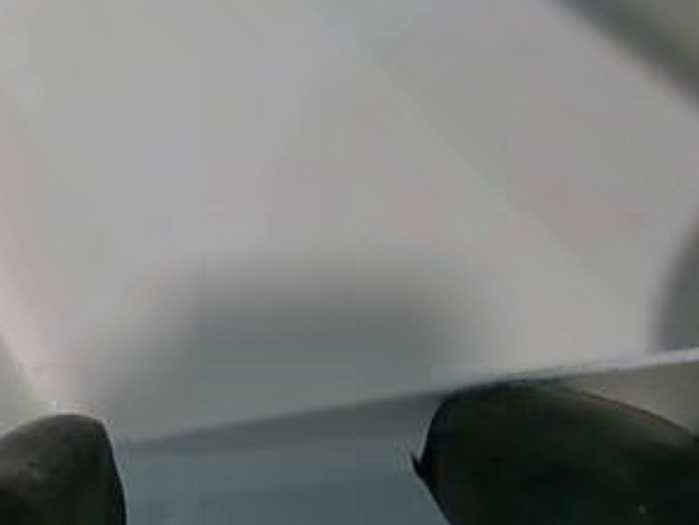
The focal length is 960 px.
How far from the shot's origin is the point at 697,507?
0.228 feet

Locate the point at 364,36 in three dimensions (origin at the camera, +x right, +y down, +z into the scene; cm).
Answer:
(0.2, -3.2, 13.9)

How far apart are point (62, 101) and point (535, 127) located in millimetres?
78

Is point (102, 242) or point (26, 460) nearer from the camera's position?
point (26, 460)

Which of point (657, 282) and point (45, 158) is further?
point (45, 158)

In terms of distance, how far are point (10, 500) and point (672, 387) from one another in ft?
0.249

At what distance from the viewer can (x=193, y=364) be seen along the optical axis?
127 mm

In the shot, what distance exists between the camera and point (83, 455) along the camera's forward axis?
0.087 metres

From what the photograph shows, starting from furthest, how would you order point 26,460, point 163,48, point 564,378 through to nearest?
point 163,48 → point 564,378 → point 26,460

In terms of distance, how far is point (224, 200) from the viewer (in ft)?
0.448

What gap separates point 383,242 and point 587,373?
0.098 feet

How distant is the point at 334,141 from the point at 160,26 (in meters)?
0.041

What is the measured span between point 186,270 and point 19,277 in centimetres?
3.2

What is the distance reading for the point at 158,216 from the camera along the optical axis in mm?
140

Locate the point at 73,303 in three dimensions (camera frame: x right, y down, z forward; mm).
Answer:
(-42, 6, 141)

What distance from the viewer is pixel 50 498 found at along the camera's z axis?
0.248ft

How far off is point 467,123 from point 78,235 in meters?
0.061

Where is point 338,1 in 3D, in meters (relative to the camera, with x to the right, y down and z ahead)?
(-0.002, -0.038, 0.143)

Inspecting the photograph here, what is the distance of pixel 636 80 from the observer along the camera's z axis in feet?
0.408

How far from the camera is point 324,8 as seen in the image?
5.65 inches

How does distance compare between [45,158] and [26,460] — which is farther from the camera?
[45,158]

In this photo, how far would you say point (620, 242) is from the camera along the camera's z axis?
0.384 feet

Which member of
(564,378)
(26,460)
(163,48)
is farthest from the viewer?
(163,48)
